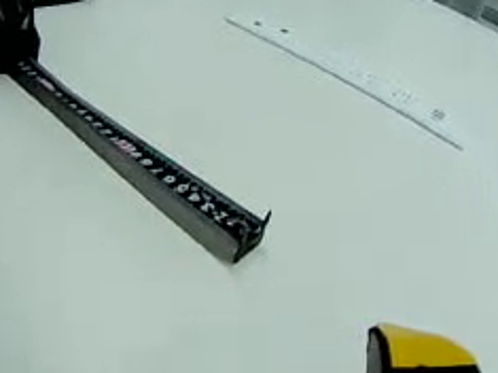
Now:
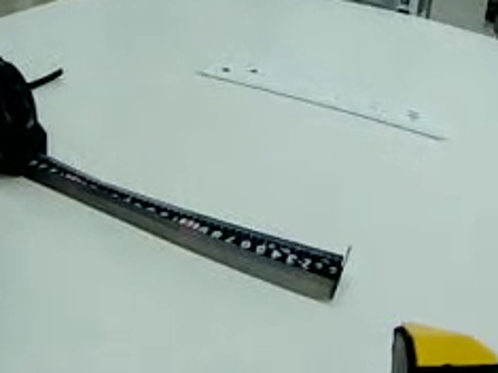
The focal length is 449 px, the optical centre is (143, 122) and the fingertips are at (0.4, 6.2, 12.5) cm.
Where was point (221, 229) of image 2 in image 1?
[153, 159]
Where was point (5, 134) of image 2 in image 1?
out of view
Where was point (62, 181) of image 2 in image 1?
[36, 84]
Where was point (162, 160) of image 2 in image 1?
[155, 92]
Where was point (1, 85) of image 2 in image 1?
out of view
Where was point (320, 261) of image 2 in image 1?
[236, 218]
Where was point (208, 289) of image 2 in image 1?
[129, 219]
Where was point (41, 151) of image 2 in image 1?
[31, 55]
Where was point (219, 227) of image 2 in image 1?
[152, 156]
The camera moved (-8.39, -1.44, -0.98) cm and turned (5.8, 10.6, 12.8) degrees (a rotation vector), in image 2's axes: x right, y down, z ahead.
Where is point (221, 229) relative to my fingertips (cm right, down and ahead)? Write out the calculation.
Match in image 1: (153, 159)
Lens distortion: small
Corrected for the turn = (153, 159) rotated by (-5.8, -10.6, -12.8) degrees = (83, 212)
Parallax in x = 83 - 221 = -138 px
Pixels from centre = 83 - 143 = -60 px
Depth = (focal length · move right - pixels from centre · move ahead) / parallax = (449 · (-8.39) - (-60) · (-0.98)) / (-138) = (-3767.11 - 58.8) / (-138) = -3825.91 / (-138) = 27.7 cm
Right of the camera ≈ 5.0 cm
Down from the camera ≈ 6.8 cm
From the fingertips = (right, down, depth) - fingertips = (5.0, 6.8, 27.7) - (0.4, 6.2, 12.5) = (4.6, 0.6, 15.2) cm
Between the fingers? no
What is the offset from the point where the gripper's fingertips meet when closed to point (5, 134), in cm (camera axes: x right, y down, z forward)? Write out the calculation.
Match in image 1: out of view, so can't triangulate
Depth by eye ≈ 33.3 cm
Right of the camera ≈ -10.6 cm
Down from the camera ≈ 0.9 cm
From the fingertips = (right, down, depth) - fingertips = (-10.6, 0.9, 33.3) - (0.4, 6.2, 12.5) = (-11.0, -5.3, 20.8) cm
Between the fingers? no
